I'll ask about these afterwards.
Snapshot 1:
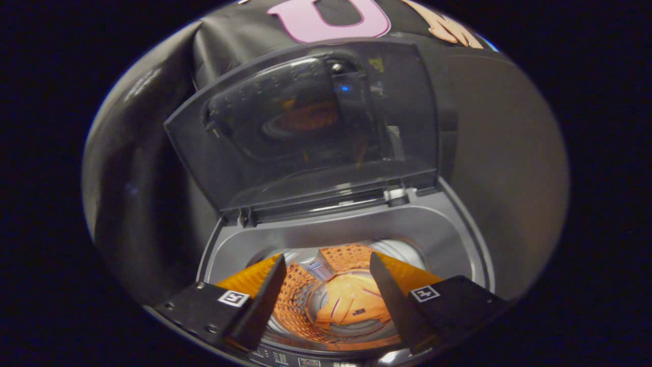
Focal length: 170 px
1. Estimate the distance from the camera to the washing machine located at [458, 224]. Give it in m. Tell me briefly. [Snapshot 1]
Around 0.127m.
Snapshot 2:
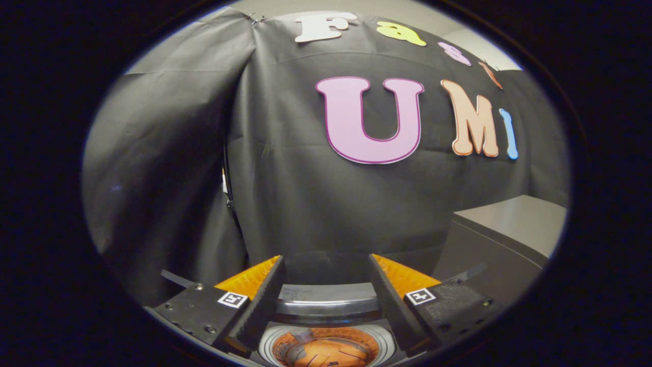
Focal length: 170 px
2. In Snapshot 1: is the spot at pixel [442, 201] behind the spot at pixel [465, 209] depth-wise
yes
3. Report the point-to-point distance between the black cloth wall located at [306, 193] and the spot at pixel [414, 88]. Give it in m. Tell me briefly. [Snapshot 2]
About 0.476m, straight-line.
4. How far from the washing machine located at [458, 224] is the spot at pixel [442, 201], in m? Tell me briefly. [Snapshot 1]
Somewhere around 0.040m.
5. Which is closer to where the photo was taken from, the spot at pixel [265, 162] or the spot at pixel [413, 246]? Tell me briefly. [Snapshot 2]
It's the spot at pixel [265, 162].
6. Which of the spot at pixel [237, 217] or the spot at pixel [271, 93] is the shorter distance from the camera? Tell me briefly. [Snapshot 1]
I'd say the spot at pixel [271, 93].
